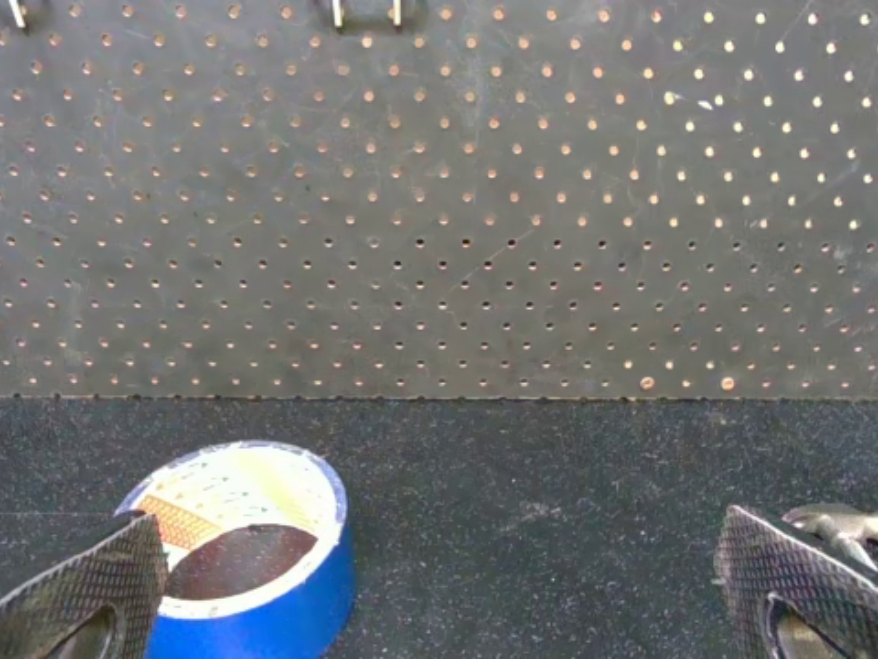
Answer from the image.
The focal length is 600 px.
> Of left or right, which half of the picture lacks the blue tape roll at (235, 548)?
right
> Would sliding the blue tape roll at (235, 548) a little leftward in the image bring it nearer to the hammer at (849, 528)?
no
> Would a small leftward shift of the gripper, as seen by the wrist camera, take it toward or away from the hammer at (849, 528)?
away from
